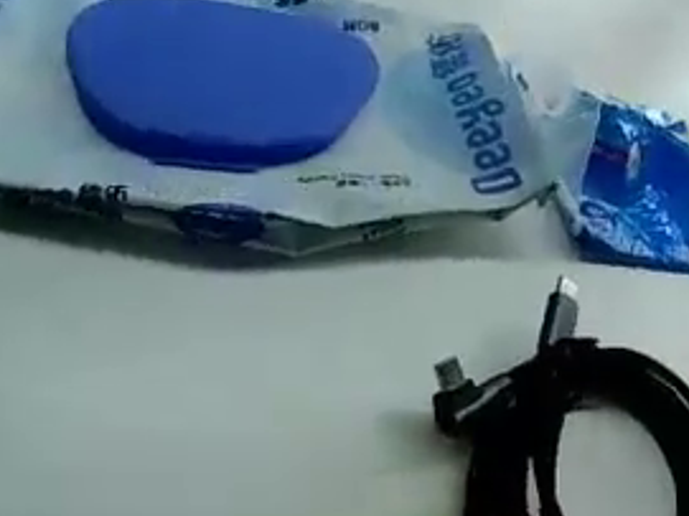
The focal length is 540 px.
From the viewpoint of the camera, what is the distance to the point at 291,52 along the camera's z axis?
174mm

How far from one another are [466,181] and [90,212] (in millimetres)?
111

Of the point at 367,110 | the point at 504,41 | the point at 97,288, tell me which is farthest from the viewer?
the point at 504,41

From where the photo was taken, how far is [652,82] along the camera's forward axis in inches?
12.23

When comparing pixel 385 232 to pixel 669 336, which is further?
pixel 669 336

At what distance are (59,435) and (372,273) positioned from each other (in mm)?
96

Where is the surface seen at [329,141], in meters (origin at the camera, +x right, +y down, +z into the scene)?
(-0.006, -0.035, 0.162)

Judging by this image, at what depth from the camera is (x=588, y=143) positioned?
17.8 centimetres

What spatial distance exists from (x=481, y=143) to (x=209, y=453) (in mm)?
126

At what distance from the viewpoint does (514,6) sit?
11.18 inches

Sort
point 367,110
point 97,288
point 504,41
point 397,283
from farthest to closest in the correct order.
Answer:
point 504,41
point 367,110
point 397,283
point 97,288

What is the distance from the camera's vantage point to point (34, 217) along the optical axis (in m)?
0.129

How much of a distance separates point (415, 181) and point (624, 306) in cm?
9.7

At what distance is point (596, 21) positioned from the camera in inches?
12.85

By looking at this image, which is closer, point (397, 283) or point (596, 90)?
point (397, 283)

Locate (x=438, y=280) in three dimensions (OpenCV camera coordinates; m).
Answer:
(0.028, 0.007, 0.161)

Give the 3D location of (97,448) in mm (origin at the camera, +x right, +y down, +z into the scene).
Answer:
(-58, 40, 108)

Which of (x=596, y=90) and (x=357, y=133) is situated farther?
(x=596, y=90)

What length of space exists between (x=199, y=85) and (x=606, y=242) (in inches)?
6.10

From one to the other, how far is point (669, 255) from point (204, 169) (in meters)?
0.194

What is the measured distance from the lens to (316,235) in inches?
5.62

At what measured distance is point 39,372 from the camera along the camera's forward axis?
0.365 feet

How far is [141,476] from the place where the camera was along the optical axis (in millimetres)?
108
